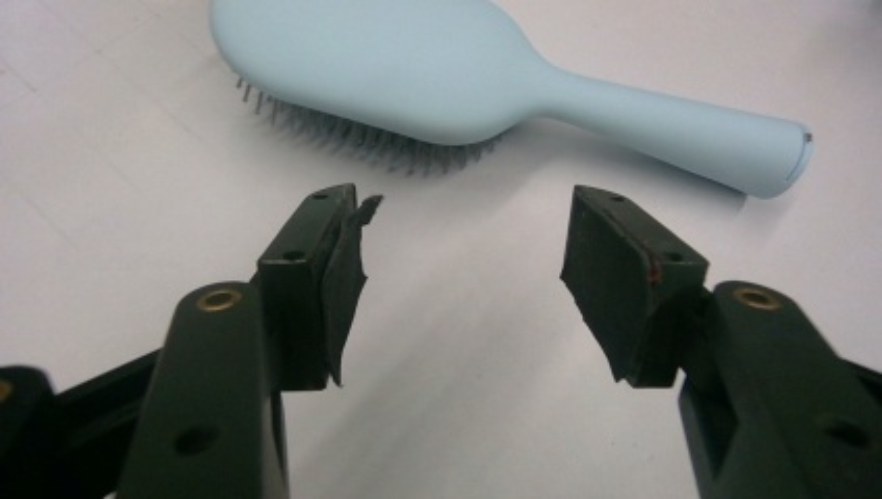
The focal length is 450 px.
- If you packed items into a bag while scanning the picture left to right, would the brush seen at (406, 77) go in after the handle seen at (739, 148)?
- no
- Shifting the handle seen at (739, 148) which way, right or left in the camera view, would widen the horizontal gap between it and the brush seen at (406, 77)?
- right
